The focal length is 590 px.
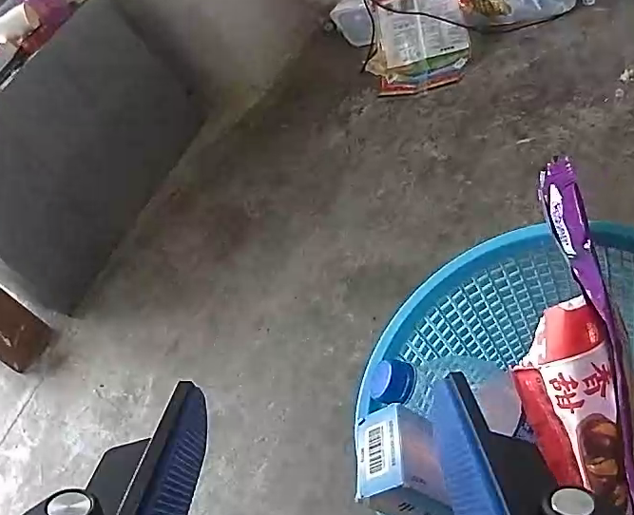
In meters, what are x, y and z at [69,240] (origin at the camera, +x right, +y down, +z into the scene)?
(-0.490, -0.033, 1.095)

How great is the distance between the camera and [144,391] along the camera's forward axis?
2.817 feet

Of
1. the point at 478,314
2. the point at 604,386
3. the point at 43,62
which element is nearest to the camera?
the point at 604,386

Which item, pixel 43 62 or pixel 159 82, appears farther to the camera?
pixel 159 82

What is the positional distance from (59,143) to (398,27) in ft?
2.25

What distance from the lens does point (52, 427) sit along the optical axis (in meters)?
0.92

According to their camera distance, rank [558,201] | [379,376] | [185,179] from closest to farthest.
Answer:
[558,201] → [379,376] → [185,179]

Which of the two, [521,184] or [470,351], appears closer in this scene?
[470,351]

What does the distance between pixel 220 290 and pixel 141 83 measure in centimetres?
56.3

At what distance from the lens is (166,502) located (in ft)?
0.29

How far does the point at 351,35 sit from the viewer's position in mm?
1164

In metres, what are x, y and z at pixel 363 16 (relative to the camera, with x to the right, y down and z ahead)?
(0.093, -0.481, 1.103)

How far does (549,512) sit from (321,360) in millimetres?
657

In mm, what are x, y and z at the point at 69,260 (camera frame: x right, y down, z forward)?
(-492, 7, 1099)

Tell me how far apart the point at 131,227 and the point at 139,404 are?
18.49 inches

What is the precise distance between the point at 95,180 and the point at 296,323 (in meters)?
0.59

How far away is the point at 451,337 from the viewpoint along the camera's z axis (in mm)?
429

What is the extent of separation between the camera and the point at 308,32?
132.4 cm

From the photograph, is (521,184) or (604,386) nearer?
(604,386)

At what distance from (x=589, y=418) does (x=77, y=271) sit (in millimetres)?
1042

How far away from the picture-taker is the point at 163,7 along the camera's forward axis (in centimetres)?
119.8

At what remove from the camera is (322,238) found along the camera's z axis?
0.86m

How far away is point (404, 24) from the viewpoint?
1012 mm
